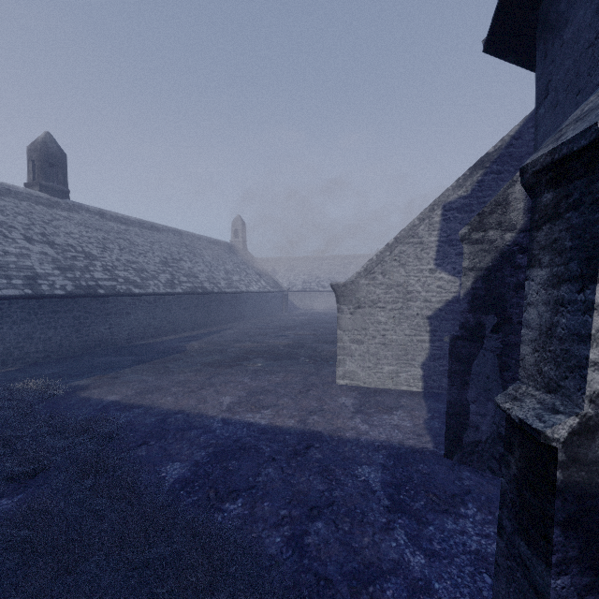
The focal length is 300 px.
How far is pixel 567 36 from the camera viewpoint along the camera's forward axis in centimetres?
376

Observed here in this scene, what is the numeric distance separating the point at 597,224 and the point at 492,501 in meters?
4.40

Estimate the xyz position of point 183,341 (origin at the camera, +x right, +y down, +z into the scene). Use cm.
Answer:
(-693, 250, 1797)

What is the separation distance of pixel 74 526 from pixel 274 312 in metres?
33.1

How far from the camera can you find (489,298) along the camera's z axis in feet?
16.2

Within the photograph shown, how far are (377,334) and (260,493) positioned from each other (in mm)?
5970

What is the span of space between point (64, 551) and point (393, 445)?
517 centimetres

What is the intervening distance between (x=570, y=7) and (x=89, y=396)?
12492 mm

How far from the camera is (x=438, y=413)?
24.6 feet

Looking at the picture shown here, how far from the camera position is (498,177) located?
834 cm

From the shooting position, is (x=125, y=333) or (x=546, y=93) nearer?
(x=546, y=93)

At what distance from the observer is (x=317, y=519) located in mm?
4035

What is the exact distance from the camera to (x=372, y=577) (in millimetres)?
3225

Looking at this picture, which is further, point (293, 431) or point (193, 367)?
point (193, 367)

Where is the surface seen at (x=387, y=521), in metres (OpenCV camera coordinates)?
(1.17, 2.97, 4.00)

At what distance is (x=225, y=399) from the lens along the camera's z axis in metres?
8.48

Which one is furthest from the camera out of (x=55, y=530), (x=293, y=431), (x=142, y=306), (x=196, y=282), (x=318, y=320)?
(x=318, y=320)

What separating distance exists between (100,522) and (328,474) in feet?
10.5

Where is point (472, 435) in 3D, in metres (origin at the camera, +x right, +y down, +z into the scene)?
(3.00, 2.36, 5.20)

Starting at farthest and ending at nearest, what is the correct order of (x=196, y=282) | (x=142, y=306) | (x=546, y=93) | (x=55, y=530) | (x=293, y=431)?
(x=196, y=282)
(x=142, y=306)
(x=293, y=431)
(x=546, y=93)
(x=55, y=530)

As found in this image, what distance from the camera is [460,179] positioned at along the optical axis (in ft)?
28.4

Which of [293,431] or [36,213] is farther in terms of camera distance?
[36,213]

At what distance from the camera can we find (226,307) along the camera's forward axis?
2659 cm
